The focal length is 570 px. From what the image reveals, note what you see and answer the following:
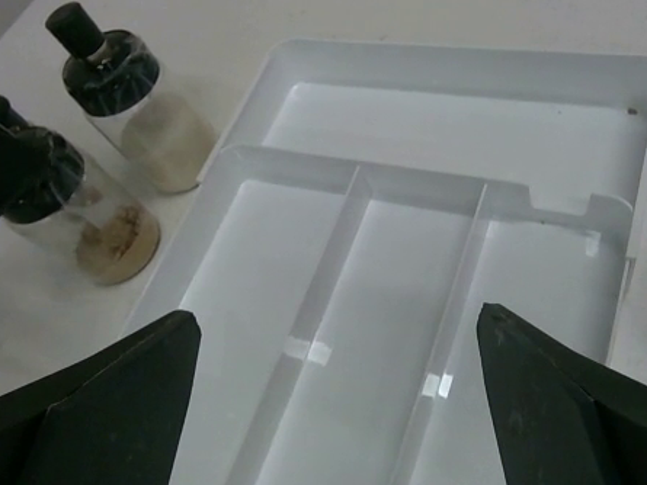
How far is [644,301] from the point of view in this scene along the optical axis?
0.958 feet

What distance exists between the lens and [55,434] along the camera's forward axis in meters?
0.083

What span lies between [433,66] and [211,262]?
0.670ft

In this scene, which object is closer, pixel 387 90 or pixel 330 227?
pixel 330 227

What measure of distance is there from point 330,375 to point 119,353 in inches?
8.91

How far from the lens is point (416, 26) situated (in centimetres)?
45.4

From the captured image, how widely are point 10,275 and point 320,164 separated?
269 mm

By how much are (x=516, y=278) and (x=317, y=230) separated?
132 mm

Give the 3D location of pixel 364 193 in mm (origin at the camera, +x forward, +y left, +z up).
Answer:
(367, -27, 31)

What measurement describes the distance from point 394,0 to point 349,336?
29.9 cm

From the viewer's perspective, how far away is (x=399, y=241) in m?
0.356

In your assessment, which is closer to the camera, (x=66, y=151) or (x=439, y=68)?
(x=66, y=151)

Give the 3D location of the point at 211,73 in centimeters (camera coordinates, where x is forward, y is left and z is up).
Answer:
(50.5, 9.7, 14.8)

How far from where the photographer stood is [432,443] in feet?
0.952

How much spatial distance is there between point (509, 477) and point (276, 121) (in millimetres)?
364

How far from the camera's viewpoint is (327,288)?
35.0cm

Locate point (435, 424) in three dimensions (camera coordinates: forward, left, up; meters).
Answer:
(0.295, -0.059, -0.095)

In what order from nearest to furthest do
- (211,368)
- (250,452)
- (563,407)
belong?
(563,407) → (250,452) → (211,368)

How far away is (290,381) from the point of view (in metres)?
0.331

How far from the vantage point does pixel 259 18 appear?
52.5 centimetres

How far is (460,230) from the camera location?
0.345m

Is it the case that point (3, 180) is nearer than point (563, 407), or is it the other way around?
point (563, 407)

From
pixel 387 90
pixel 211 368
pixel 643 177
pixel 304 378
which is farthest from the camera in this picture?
pixel 387 90
